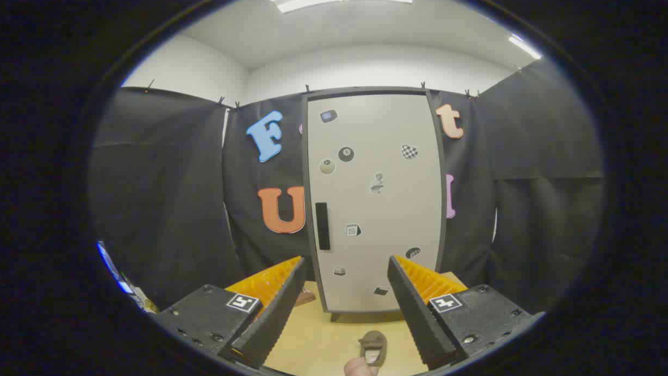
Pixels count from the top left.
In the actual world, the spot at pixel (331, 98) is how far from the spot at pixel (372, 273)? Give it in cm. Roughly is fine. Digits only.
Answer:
60
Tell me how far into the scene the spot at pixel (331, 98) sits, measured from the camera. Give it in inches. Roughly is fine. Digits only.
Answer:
19
